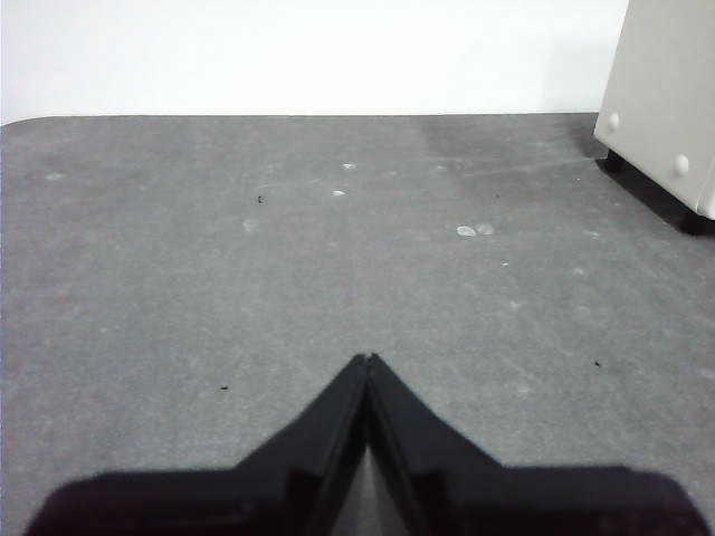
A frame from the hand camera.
<question>What depth does the camera see the oven at pixel 666,101 at?
Options: 1.07 meters | 0.69 meters | 0.45 meters | 1.66 meters</question>
<answer>0.45 meters</answer>
<question>Measure the straight-line distance from the spot at pixel 228,323 to the oven at pixel 666,101.
Options: 0.84 meters | 1.68 meters | 0.42 meters</question>
<answer>0.42 meters</answer>
<question>depth of the spot at pixel 186,178
Options: 0.92 meters | 0.29 meters | 0.52 meters | 1.62 meters</question>
<answer>0.52 meters</answer>
<question>What distance is the spot at pixel 197,442 from the camera at?
Options: 0.25 meters | 0.16 meters | 0.41 meters</question>
<answer>0.25 meters</answer>
